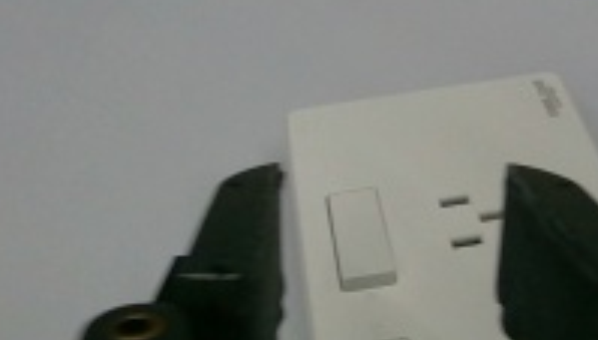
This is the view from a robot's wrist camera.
<question>Between the power strip near (x=452, y=311) and the spot at pixel (x=217, y=263), what's closest to the camera? Answer in a sentence.</question>
<answer>Of the power strip near (x=452, y=311) and the spot at pixel (x=217, y=263), the shallower in depth is the spot at pixel (x=217, y=263).</answer>
<question>What distance is the spot at pixel (x=506, y=94) from the camera at? Roughly is fine. Answer in a sentence.</question>
<answer>From the viewpoint of this photo, the spot at pixel (x=506, y=94) is 19 cm away.</answer>
<question>Give me the depth of the spot at pixel (x=10, y=236). Roughly is fine. Answer in a sentence.</question>
<answer>The spot at pixel (x=10, y=236) appears at a camera distance of 21 cm.</answer>
<question>For this image, determine the depth of the spot at pixel (x=530, y=203). Roughly is fine. Answer in a sentence.</question>
<answer>The distance from the camera to the spot at pixel (x=530, y=203) is 9 cm.</answer>
<question>Estimate the camera's range to the spot at pixel (x=434, y=136). Roughly is fine. Answer in a sentence.</question>
<answer>From the lens, the spot at pixel (x=434, y=136) is about 19 cm away.</answer>
<question>What's the distance to the spot at pixel (x=431, y=242) from the camera position? Roughly is fine. Answer in a sentence.</question>
<answer>The camera sees the spot at pixel (x=431, y=242) at a depth of 16 cm.</answer>
